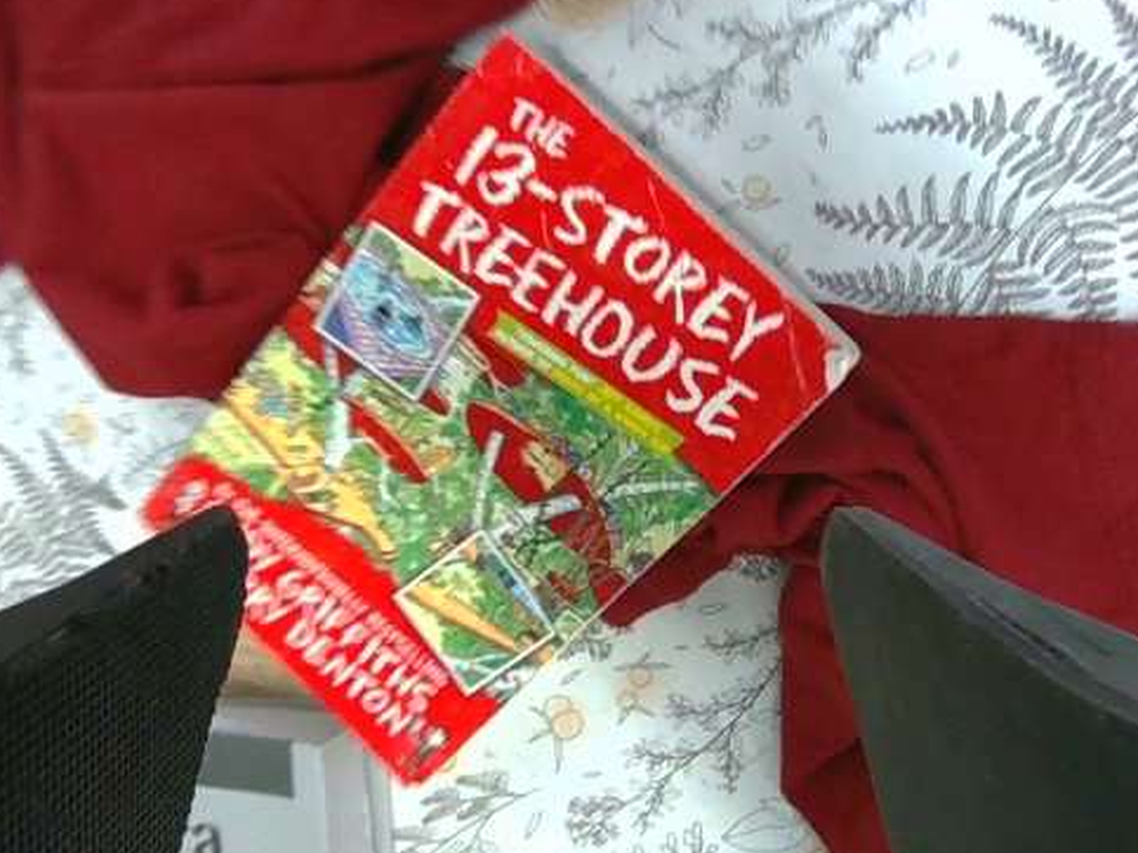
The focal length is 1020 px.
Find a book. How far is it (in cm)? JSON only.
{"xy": [543, 361], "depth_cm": 30.2}
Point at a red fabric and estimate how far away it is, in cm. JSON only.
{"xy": [210, 3], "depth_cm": 35.3}
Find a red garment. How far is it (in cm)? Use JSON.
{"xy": [1007, 432], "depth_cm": 29.1}
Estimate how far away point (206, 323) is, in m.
0.341
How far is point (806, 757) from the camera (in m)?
0.306
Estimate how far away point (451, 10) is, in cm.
33.4
